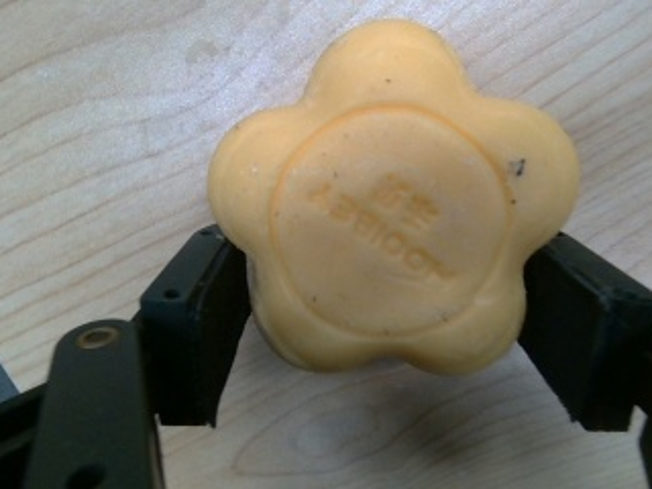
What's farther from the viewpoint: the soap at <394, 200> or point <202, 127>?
point <202, 127>
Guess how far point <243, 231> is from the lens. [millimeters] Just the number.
72
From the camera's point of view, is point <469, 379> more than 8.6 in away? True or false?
False.
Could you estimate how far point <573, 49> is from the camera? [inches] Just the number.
3.6
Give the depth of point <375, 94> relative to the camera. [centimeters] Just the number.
6.5
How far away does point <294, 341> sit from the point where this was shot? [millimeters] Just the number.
73
